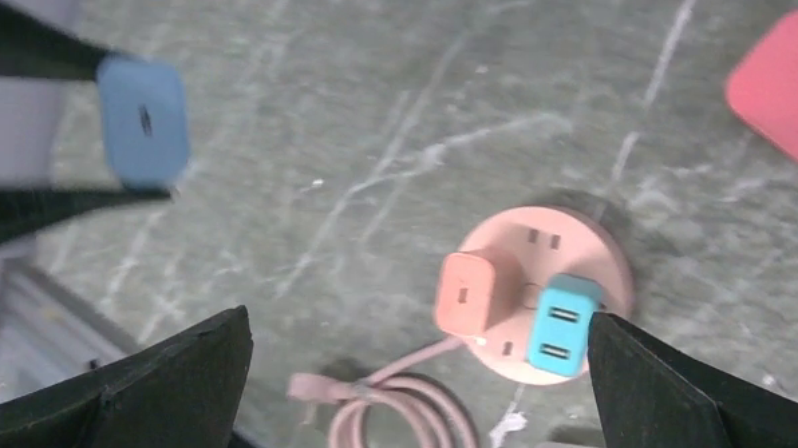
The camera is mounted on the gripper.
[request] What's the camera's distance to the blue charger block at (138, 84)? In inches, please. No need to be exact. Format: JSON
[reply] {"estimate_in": 8}
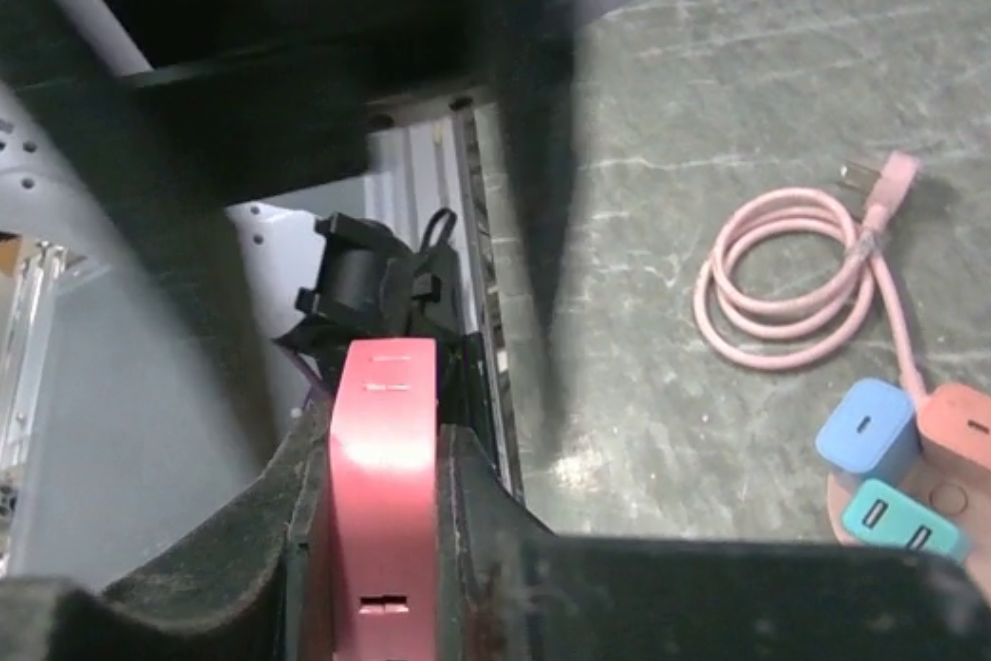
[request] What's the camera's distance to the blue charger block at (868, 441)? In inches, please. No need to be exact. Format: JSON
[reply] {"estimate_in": 14}
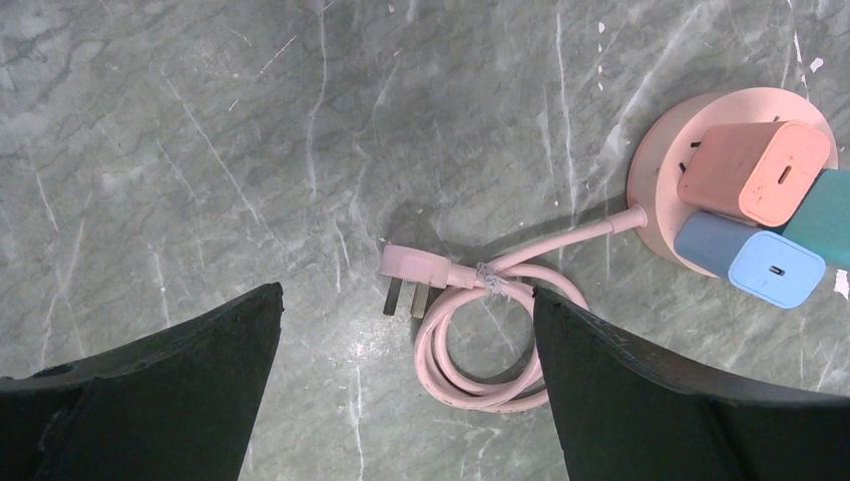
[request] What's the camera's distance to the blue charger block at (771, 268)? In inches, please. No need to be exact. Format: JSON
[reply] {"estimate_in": 7}
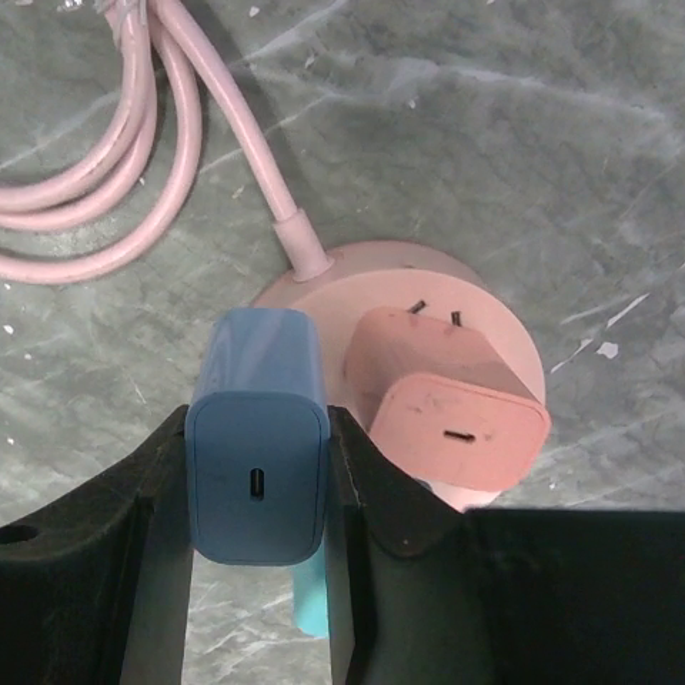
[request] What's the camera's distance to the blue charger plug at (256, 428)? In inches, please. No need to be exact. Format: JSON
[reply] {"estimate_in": 5}
